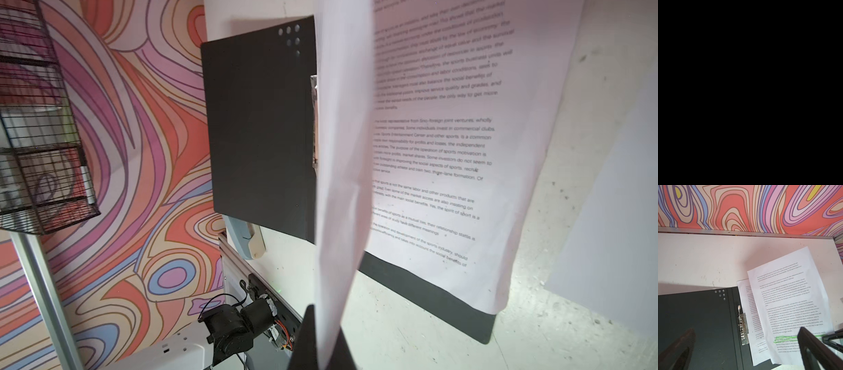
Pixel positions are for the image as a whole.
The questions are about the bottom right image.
The lifted sheet seen at (787, 297) lies to the gripper's right.
The remaining forward travel before the fingers are even with the lifted sheet seen at (787, 297) is 0.19 metres.
Looking down the gripper's axis, the fingertips are behind the metal clip seen at (743, 327) by 0.21 metres.
